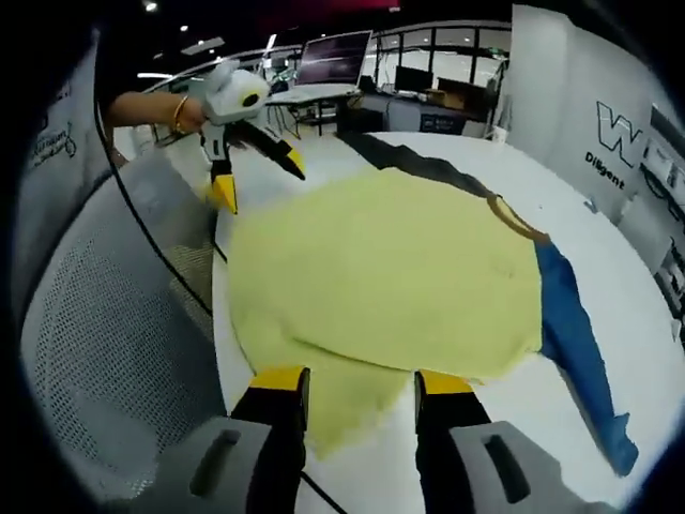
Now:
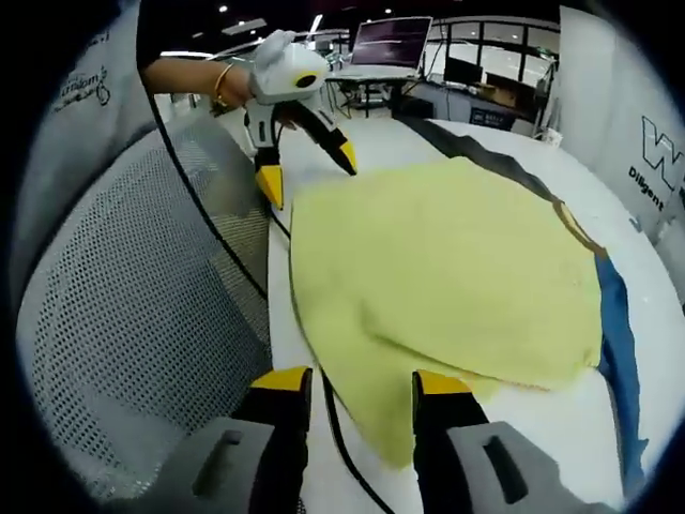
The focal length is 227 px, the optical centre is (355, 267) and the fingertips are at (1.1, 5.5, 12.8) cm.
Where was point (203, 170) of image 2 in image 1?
[156, 209]
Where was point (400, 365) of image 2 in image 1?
[337, 371]
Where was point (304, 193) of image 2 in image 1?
[242, 220]
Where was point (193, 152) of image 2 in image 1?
[147, 194]
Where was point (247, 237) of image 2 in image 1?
[195, 265]
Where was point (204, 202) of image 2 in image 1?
[158, 238]
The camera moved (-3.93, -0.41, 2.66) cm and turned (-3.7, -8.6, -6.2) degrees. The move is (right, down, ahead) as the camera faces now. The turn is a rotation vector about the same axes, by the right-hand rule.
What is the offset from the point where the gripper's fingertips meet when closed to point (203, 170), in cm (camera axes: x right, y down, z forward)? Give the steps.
Same point in image 1: (156, 209)
Lens distortion: too large to triangulate
Depth ≈ 16.9 cm
Right of the camera ≈ -14.7 cm
Down from the camera ≈ -9.4 cm
From the fingertips = (right, down, depth) − fingertips = (-14.7, -9.4, 16.9) − (1.1, 5.5, 12.8) = (-15.8, -14.9, 4.1) cm
If I closed now, would that point be between the fingertips? no
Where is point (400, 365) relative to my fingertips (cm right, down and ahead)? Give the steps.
Same point in image 1: (337, 371)
Lens distortion: too large to triangulate
Depth ≈ 13.6 cm
Right of the camera ≈ 3.0 cm
Down from the camera ≈ 6.4 cm
From the fingertips = (right, down, depth) − fingertips = (3.0, 6.4, 13.6) − (1.1, 5.5, 12.8) = (1.9, 0.9, 0.8) cm
If I closed now, would that point be between the fingertips? maybe
